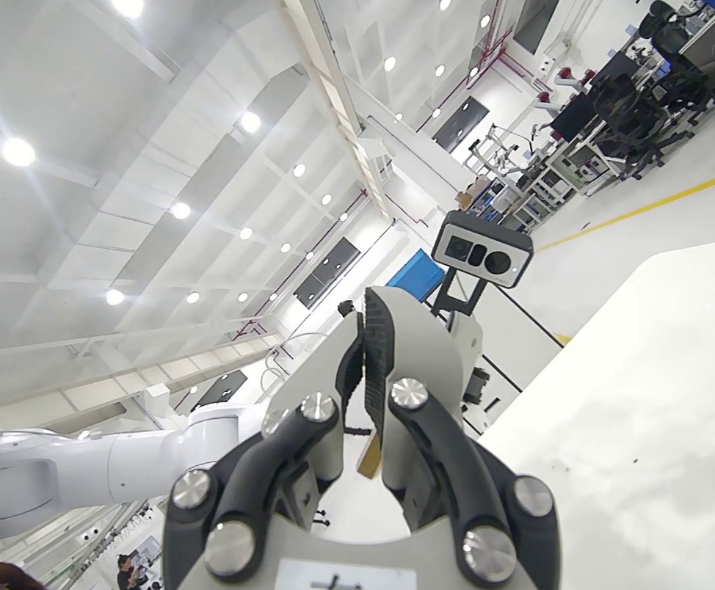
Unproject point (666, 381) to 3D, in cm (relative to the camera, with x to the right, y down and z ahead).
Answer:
(30.7, 8.6, 33.9)

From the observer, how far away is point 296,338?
5859mm

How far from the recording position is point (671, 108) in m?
3.507

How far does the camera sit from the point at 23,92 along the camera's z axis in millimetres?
2007

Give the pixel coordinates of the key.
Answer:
(349, 308)

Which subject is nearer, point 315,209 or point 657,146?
point 657,146

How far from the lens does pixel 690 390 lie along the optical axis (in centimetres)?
30.8

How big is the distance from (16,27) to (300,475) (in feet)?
9.884

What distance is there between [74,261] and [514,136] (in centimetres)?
634.7

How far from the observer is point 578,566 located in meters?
0.268

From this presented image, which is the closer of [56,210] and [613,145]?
[56,210]

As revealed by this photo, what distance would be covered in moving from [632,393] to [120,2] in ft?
10.391

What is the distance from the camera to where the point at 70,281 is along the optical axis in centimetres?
309.4

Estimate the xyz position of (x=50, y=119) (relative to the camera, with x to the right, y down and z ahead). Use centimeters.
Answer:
(-209.8, -120.9, 223.5)

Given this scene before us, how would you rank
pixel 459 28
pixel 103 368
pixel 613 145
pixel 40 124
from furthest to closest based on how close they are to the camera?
pixel 459 28 → pixel 103 368 → pixel 613 145 → pixel 40 124

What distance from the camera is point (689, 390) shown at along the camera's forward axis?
30.8 cm

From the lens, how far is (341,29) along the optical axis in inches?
139.96

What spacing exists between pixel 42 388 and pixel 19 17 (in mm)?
3689
